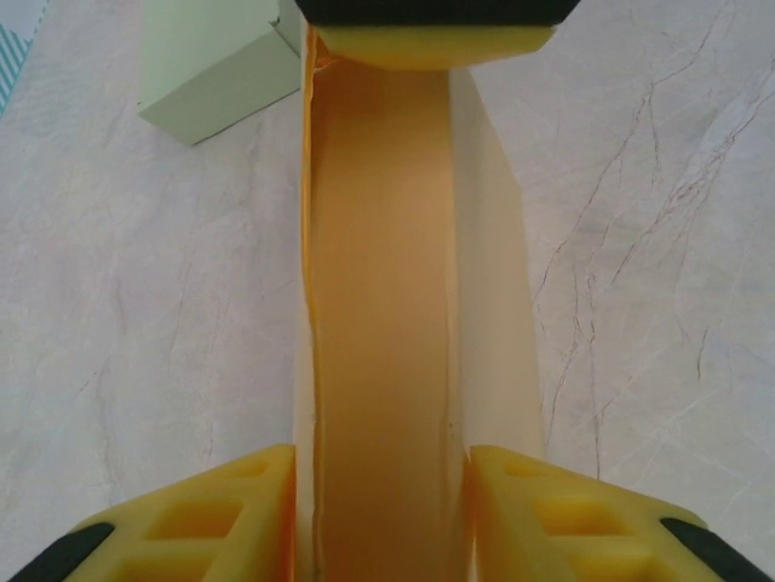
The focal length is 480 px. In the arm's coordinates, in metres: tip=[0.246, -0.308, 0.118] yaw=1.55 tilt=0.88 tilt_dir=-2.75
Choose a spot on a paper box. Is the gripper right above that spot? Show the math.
Paper box: at (219, 60)
Where the gripper would land: (384, 472)
Error right in the picture ≈ -0.120 m
Error up in the picture ≈ 0.202 m
Picture right, in the arm's axes = (cos(yaw), sin(yaw)) = (cos(1.55), sin(1.55)) = (0.021, 1.000)
Picture up, in the arm's axes = (-sin(yaw), cos(yaw)) = (-1.000, 0.021)
Move = error right × picture right + error up × picture up = -0.120 × (0.021, 1.000) + 0.202 × (-1.000, 0.021) = (-0.205, -0.116) m
Goal = tip + move = (0.246, -0.308) + (-0.205, -0.116) = (0.041, -0.424) m
Distance to move = √((-0.205)² + (-0.116)²) = 0.236 m
Lined up (within 0.02 m)? 0.236 ≥ 0.02, so no
